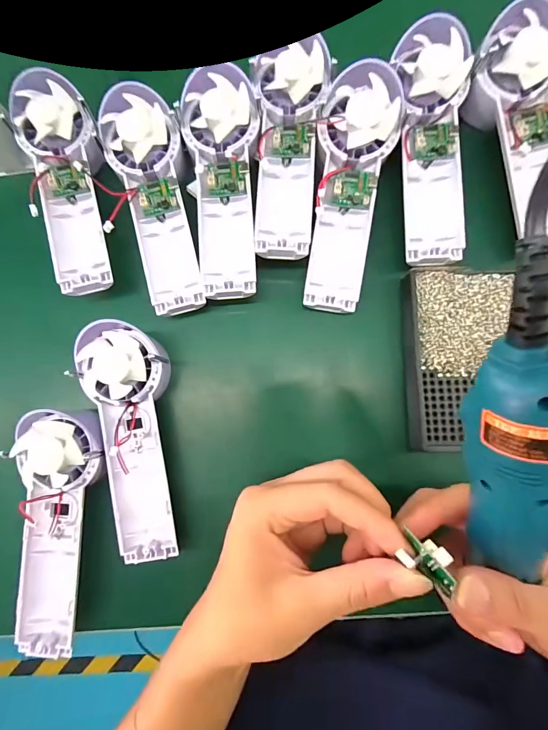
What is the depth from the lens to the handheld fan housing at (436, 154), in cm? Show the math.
Edges: (428, 14), (442, 265)
Real size across the line of sight ~ 18.9 cm
Size in the image = sqrt((442 - 428)**2 + (265 - 14)**2) = 251 px
Focal length ~ 350 px
Depth = focal length * real size / size in the image = 350 * 18.9 / 251 = 26.4 cm
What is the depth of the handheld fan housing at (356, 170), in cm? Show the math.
Edges: (376, 58), (314, 309)
Real size across the line of sight ~ 20.0 cm
Size in the image = sqrt((376 - 314)**2 + (309 - 58)**2) = 259 px
Depth = focal length * real size / size in the image = 350 * 20.0 / 259 = 27.0 cm
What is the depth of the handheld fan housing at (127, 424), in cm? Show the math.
Edges: (119, 320), (130, 564)
Real size across the line of sight ~ 18.4 cm
Size in the image = sqrt((130 - 119)**2 + (564 - 320)**2) = 244 px
Depth = focal length * real size / size in the image = 350 * 18.4 / 244 = 26.4 cm
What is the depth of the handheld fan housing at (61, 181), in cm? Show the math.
Edges: (36, 67), (101, 292)
Real size across the line of sight ~ 18.6 cm
Size in the image = sqrt((101 - 36)**2 + (292 - 67)**2) = 234 px
Depth = focal length * real size / size in the image = 350 * 18.6 / 234 = 27.8 cm
